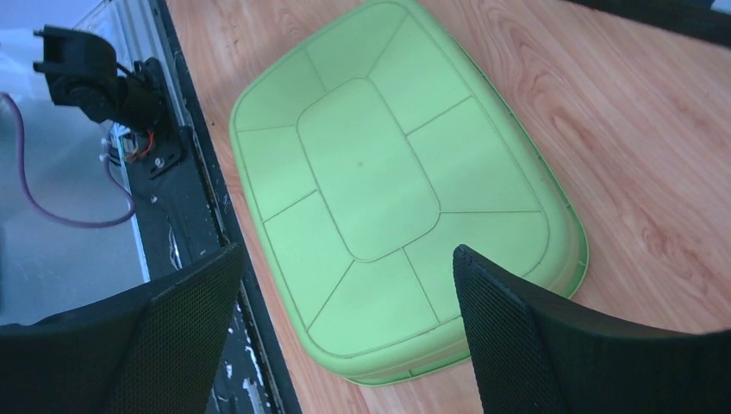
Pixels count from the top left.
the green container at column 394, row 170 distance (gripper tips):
7 in
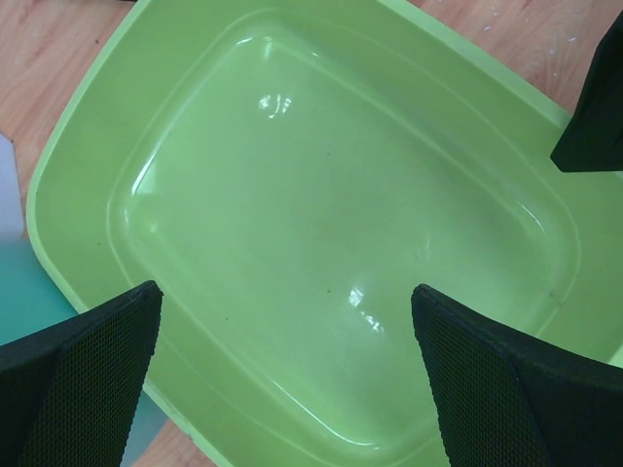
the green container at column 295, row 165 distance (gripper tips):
8 in
